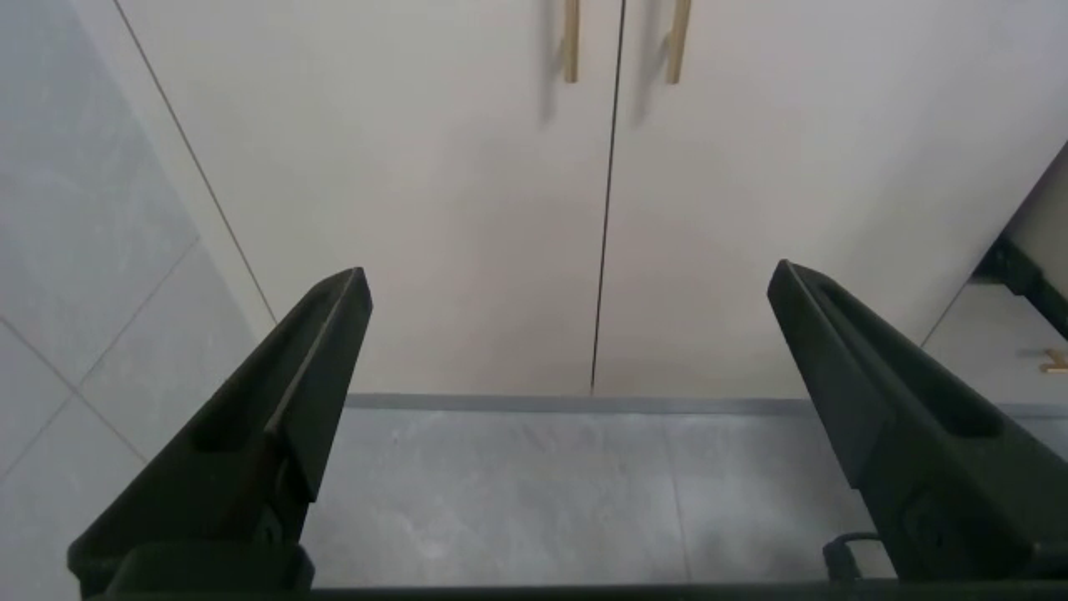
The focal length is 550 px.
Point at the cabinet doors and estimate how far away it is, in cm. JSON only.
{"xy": [751, 201], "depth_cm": 54.1}
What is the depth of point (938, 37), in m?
0.427
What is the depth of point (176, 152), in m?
0.513
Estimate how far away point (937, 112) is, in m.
0.472
